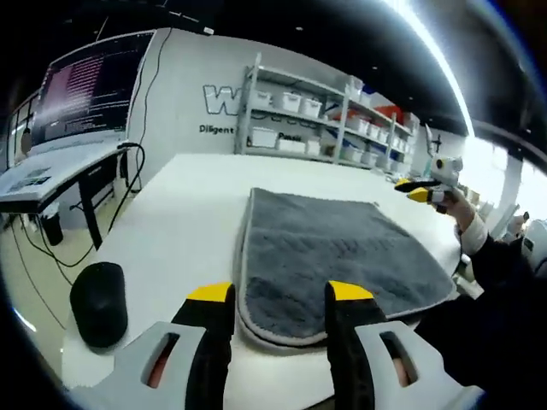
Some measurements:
Question: distance camera the grey towel at (x=333, y=248)
Answer: Approximately 0.24 metres.

Question: 1 metre — is point (x=275, y=54) closer than that to the camera?
Answer: no

Question: ok so point (x=339, y=182) and the white table at (x=187, y=213), which one is further away from the camera in this shot
Answer: Point (x=339, y=182), I'd say.

Question: please estimate depth for point (x=264, y=315)
Answer: It's roughly 0.13 metres from the lens.

Question: How far apart, point to point, are the white table at (x=187, y=213) and the grey towel at (x=333, y=248)?
Answer: 0.25 metres or so.

